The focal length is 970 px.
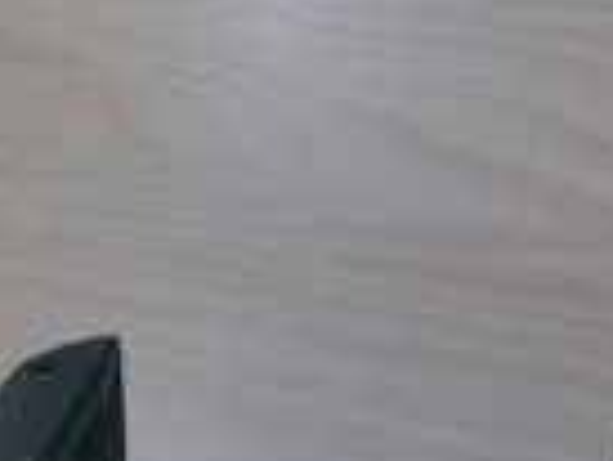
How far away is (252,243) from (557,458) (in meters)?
0.07

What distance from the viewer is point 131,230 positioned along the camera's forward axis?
0.630 feet

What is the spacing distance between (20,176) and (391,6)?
0.296 ft

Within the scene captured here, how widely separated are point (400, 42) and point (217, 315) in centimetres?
7.8

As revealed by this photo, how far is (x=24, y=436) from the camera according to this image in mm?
80

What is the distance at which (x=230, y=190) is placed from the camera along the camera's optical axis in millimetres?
195

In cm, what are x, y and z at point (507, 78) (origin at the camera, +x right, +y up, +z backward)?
(4.1, 3.0, -20.3)

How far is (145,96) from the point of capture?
0.22 m

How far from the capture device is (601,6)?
0.698 feet

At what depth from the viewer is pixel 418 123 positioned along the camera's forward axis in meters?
0.20

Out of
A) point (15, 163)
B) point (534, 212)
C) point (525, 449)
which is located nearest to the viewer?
point (525, 449)

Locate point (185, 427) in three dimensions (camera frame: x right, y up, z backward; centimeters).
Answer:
(-2.0, -3.3, -15.9)

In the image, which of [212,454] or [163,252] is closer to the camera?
[212,454]

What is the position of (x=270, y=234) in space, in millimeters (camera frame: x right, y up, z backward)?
(-7, -1, -185)

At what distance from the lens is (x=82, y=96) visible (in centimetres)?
22.3

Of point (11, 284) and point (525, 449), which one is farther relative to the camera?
point (11, 284)

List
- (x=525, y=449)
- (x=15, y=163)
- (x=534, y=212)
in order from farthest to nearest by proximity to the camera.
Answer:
(x=15, y=163) > (x=534, y=212) > (x=525, y=449)

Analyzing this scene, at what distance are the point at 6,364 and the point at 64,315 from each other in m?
0.01

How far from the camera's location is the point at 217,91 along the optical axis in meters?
0.22

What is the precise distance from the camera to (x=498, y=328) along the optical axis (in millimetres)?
162

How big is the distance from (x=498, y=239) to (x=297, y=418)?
0.05m
